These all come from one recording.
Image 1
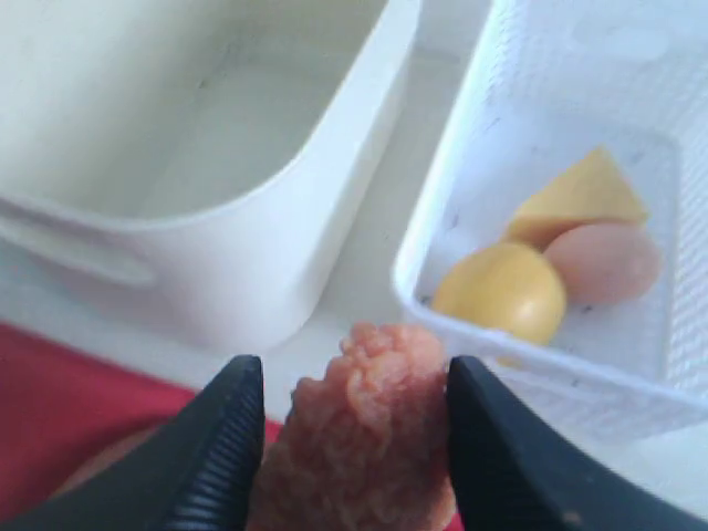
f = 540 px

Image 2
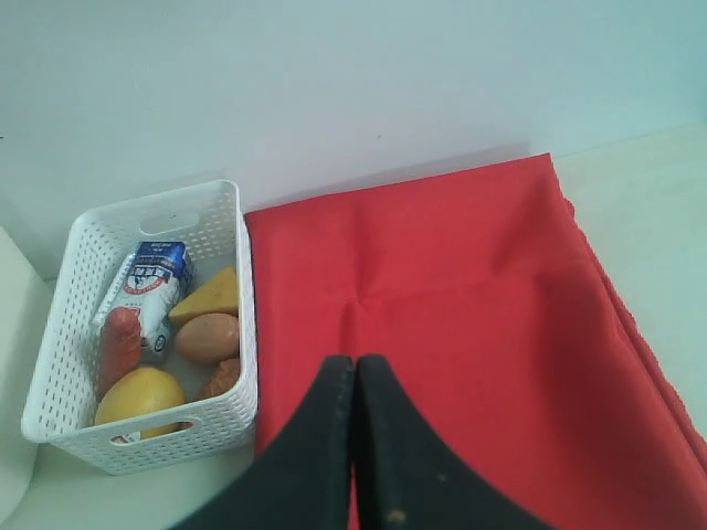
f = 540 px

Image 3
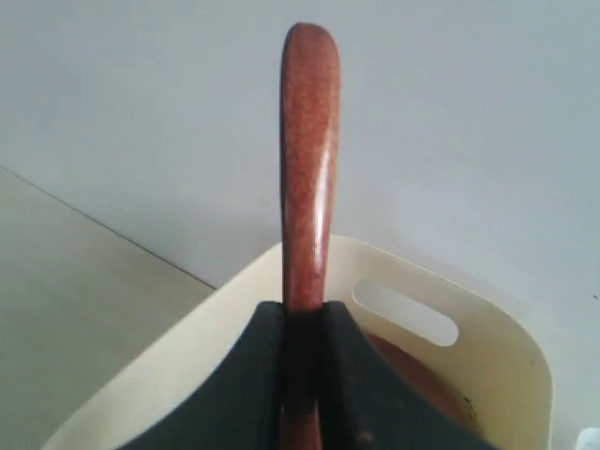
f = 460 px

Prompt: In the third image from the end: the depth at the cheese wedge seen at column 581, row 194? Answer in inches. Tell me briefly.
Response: Looks like 11.5 inches.

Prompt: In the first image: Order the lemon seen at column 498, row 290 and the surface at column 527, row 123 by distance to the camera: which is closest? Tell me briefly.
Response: The lemon seen at column 498, row 290 is closer to the camera.

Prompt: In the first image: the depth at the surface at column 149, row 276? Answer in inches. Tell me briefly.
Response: Depth: 7.8 inches.

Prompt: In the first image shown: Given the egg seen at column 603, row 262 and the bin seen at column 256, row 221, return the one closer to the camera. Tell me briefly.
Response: That would be the bin.

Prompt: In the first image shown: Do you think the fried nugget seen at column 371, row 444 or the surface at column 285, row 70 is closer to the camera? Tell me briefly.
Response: That would be the fried nugget seen at column 371, row 444.

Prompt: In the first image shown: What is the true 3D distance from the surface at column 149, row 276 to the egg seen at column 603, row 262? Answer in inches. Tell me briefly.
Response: About 8.3 inches apart.

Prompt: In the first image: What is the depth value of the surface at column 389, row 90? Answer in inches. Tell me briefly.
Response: I'd say 11.5 inches.

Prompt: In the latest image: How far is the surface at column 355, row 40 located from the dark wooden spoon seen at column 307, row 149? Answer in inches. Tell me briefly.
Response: It comes to 8.8 inches.

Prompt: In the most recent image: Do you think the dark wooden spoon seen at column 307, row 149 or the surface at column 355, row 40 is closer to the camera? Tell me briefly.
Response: The dark wooden spoon seen at column 307, row 149 is closer.

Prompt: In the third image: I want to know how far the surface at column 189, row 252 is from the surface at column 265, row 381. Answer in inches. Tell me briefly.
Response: I'd say 15.5 inches.

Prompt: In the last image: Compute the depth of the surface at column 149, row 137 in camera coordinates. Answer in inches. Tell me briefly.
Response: 16.7 inches or so.

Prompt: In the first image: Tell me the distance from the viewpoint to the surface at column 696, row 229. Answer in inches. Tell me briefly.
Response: Looks like 11.6 inches.

